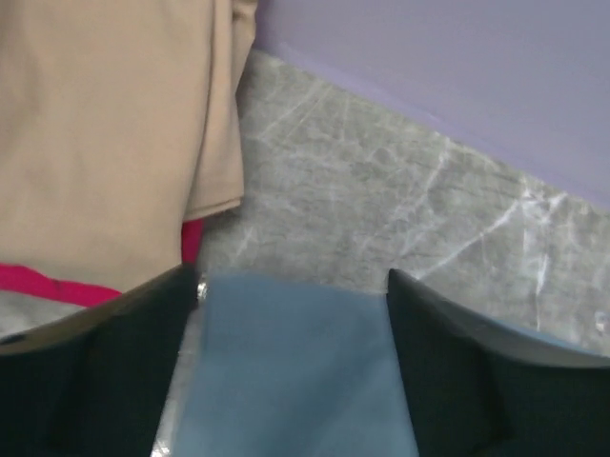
1. Estimate the camera's range to pixel 223,85. In cm, please. Leave out the unit.
19
2. Find which of pixel 454,276 and pixel 239,389 lies farther from the camera.
pixel 454,276
3. camera to pixel 504,174 distance pls
In cm, please. Leave out the unit.
29
4. How far into the scene is pixel 154,378, counting from the camera? In cm, please. Leave out the unit.
11
5. Is pixel 562,292 more than 22 centimetres from where the picture was taken? Reply YES or NO.
YES
6. For this image, determine the depth of pixel 244,198. In cm, please. Leave out the unit.
25
